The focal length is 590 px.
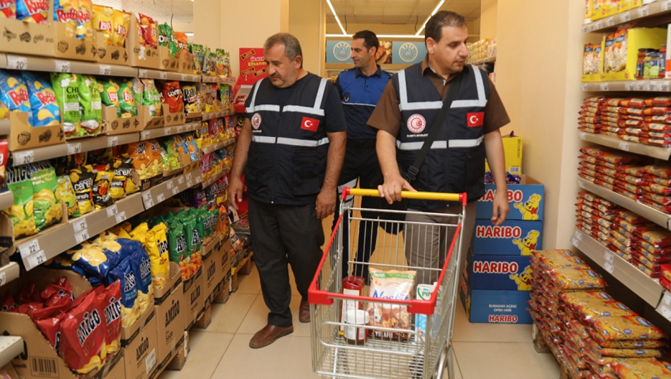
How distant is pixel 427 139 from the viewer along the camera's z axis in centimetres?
291

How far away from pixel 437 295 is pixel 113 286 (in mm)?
1372

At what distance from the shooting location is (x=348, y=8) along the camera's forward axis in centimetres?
1622

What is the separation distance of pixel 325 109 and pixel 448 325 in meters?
1.75

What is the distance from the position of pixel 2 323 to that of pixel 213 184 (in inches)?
97.2

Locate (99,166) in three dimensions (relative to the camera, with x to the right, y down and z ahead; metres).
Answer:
(-1.11, -0.11, 2.77)

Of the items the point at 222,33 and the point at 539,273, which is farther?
the point at 222,33

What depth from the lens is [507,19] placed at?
5.19m

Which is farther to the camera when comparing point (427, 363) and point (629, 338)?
point (629, 338)

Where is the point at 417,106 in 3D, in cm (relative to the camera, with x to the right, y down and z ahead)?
(41, -42, 294)

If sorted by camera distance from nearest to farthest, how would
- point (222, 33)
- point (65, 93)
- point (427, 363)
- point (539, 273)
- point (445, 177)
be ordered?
point (427, 363) < point (65, 93) < point (445, 177) < point (539, 273) < point (222, 33)

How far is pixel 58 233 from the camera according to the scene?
7.29 feet

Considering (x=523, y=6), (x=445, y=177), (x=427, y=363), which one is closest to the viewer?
(x=427, y=363)

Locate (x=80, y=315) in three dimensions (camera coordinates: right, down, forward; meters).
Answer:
(-0.96, 0.47, 2.20)

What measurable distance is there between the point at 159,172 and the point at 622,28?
2.59 meters

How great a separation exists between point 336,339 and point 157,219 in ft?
5.89

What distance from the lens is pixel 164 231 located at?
318cm

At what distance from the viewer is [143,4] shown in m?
15.4

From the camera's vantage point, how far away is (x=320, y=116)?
352 cm

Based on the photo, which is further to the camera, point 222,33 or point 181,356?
point 222,33

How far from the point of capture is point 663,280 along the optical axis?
2.53m

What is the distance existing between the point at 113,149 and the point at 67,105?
755 millimetres

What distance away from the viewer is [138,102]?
3.06 metres
